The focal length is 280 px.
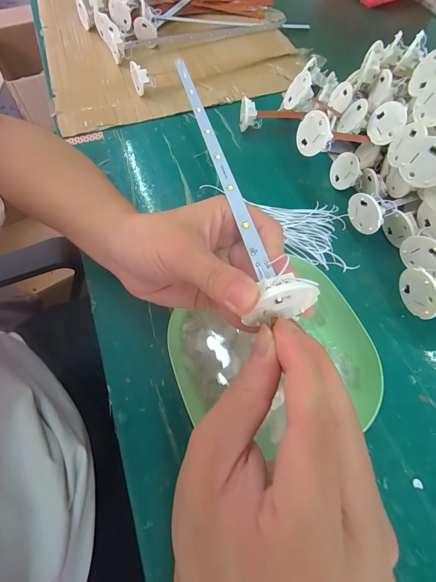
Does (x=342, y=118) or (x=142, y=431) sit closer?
(x=142, y=431)

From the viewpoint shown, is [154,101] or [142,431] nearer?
[142,431]

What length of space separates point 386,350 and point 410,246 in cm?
9.1

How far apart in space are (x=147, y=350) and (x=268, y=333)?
14.0 cm

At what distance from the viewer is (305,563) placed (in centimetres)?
9.5

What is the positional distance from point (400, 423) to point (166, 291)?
0.202 meters

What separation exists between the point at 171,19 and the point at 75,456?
0.621 metres

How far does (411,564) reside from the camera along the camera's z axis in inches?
8.27

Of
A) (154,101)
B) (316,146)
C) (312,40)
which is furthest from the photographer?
(312,40)

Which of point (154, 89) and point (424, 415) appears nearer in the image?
point (424, 415)

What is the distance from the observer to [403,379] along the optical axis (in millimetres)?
242

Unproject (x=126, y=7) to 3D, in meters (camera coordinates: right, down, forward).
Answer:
(-0.133, -0.410, 0.334)

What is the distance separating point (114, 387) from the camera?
0.765 ft

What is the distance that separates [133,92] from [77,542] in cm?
52.9

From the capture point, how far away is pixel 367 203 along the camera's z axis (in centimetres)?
24.3

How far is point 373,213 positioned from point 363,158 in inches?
4.03

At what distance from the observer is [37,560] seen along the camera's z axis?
30.3 cm

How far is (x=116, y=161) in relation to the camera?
30.5 centimetres

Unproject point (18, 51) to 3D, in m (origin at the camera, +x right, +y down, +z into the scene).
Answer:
(-1.054, -1.265, 1.252)

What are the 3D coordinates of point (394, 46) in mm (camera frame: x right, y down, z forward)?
(184, -255, 250)

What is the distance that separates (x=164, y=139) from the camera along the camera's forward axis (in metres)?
0.313

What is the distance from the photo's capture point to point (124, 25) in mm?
351

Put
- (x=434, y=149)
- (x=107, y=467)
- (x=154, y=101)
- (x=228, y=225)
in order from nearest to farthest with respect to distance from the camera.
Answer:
(x=228, y=225), (x=434, y=149), (x=154, y=101), (x=107, y=467)
